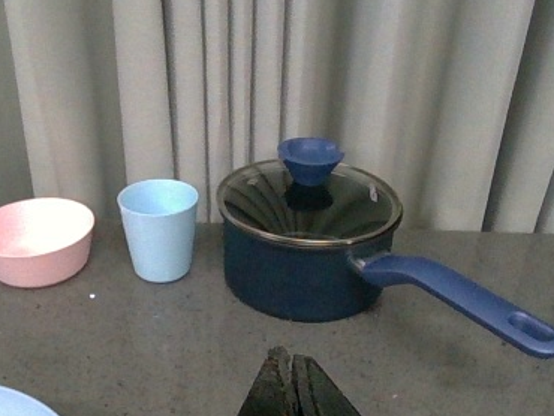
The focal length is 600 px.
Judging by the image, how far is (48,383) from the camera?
443mm

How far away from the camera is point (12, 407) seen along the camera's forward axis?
369mm

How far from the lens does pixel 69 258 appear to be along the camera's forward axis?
561 mm

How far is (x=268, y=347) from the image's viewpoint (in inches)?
19.65

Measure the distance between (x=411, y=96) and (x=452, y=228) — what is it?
0.17 metres

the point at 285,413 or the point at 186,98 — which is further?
the point at 186,98

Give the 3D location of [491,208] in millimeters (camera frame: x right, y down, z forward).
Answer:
(252, 2, 726)

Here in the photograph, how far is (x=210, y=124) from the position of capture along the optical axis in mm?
629

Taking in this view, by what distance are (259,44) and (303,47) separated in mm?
43

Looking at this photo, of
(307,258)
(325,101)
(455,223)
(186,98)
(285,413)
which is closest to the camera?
(285,413)

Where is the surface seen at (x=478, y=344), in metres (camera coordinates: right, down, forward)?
(0.173, 0.118, 0.523)

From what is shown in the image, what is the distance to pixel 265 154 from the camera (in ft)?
2.14

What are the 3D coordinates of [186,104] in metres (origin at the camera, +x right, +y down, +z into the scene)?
(-0.094, -0.107, 0.615)

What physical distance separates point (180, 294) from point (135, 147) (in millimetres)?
176

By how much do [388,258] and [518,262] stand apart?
248mm

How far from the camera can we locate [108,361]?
471 millimetres

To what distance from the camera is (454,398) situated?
1.509 ft

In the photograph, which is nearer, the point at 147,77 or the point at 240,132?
the point at 147,77

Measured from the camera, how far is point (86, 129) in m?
0.64

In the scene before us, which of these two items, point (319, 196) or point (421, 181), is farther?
point (421, 181)

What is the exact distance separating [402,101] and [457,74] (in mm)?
61

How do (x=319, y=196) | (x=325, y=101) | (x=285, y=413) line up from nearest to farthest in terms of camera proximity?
(x=285, y=413)
(x=319, y=196)
(x=325, y=101)
